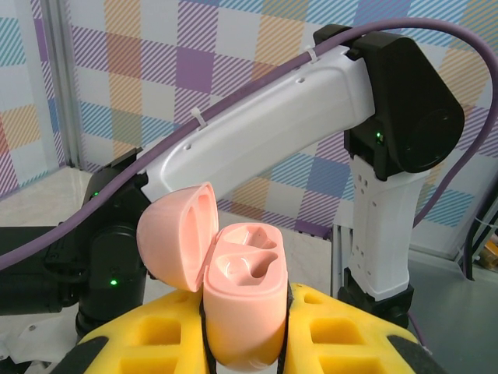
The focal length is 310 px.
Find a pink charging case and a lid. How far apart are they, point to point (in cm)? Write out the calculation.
Pink charging case: at (239, 260), depth ≈ 7.9 cm
Lid: at (177, 230), depth ≈ 6.7 cm
Gap in the image plane ≈ 1.6 cm
Depth gap = 7.9 − 6.7 = 1.2 cm
Distance = √(gap in the image plane² + depth gap²) = √(1.6² + 1.2²) = 2.0 cm
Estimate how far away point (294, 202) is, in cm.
76.7
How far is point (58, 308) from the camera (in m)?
0.242
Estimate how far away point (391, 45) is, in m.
0.191
